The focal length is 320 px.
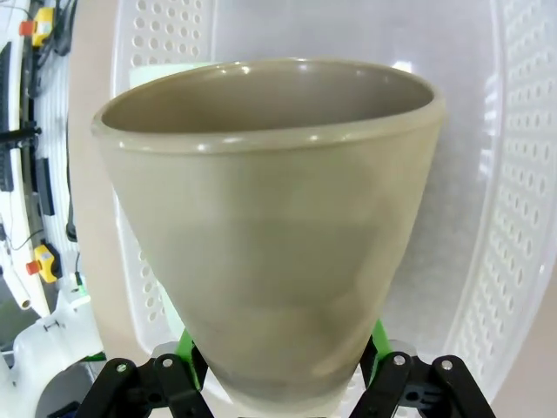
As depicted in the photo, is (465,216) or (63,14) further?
(63,14)

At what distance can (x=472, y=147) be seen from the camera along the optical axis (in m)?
0.143

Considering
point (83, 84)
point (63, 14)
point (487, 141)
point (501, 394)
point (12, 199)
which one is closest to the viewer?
point (487, 141)

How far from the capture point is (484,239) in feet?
0.495

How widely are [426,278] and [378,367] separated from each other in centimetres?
9.6

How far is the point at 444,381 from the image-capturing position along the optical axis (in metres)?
0.078

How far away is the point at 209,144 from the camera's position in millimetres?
43

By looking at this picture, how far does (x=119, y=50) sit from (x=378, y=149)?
16.4 centimetres

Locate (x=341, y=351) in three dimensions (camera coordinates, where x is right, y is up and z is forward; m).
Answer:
(0.018, -0.038, 0.087)

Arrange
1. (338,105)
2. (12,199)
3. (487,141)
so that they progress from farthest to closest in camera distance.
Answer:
(12,199) → (487,141) → (338,105)

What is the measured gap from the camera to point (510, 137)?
0.126 meters

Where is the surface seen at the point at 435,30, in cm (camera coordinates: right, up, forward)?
(8.4, 10.2, 13.5)

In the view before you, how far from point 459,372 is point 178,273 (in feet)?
0.285

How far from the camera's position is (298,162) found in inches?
1.79

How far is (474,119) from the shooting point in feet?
0.456

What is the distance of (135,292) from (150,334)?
1.48 inches

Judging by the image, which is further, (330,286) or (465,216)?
(465,216)

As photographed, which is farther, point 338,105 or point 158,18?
point 158,18

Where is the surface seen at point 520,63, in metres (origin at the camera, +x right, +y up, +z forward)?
(0.125, 0.082, 0.115)

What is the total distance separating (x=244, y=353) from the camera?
0.265ft

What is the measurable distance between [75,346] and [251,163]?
26.15 inches

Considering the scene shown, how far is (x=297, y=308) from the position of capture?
6.7 cm

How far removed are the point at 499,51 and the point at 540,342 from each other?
0.177 meters
